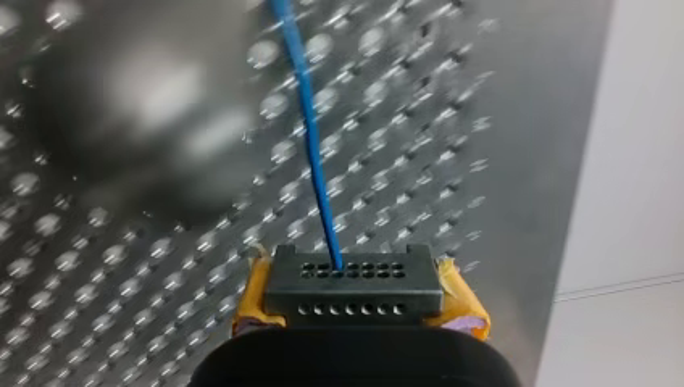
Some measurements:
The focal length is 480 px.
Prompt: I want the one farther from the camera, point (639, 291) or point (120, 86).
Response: Point (639, 291) sits farther back.

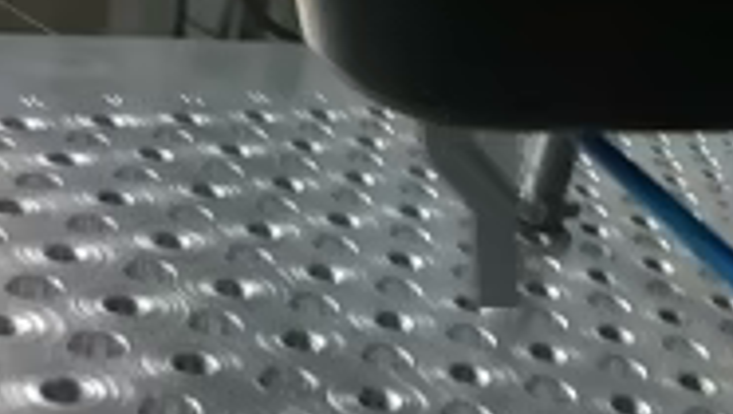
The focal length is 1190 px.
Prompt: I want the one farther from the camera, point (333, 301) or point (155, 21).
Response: Point (155, 21) sits farther back.

